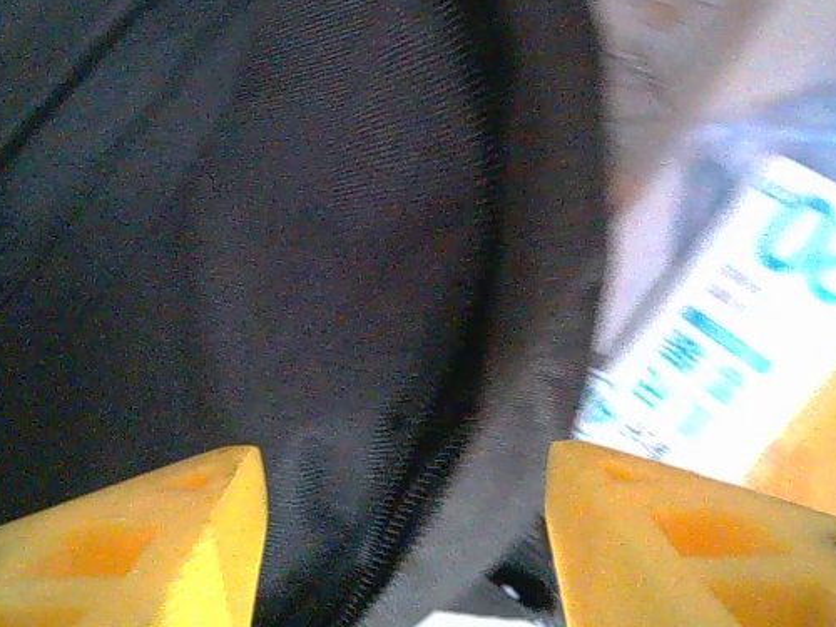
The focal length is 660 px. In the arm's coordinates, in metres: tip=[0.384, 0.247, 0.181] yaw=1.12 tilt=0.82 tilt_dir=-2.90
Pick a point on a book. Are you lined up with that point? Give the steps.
Book: pixel (744, 326)
Where the gripper would land if lowered straight down: (662, 387)
Gap right in the image ≈ 0.027 m
Gap up in the image ≈ 0.020 m
Image right, in the arm's axes = (cos(yaw), sin(yaw)) = (cos(1.12), sin(1.12)) = (0.436, 0.900)
Image up, in the arm's axes = (-sin(yaw), cos(yaw)) = (-0.900, 0.436)
Move = gap right × image right + gap up × image up = 0.027 × (0.436, 0.900) + 0.020 × (-0.900, 0.436) = (-0.006, 0.033) m
Goal = tip + move = (0.384, 0.247) + (-0.006, 0.033) = (0.378, 0.280) m
Distance to move = √((-0.006)² + 0.033²) = 0.034 m
Lined up (within 0.02 m)? 0.034 ≥ 0.02, so no
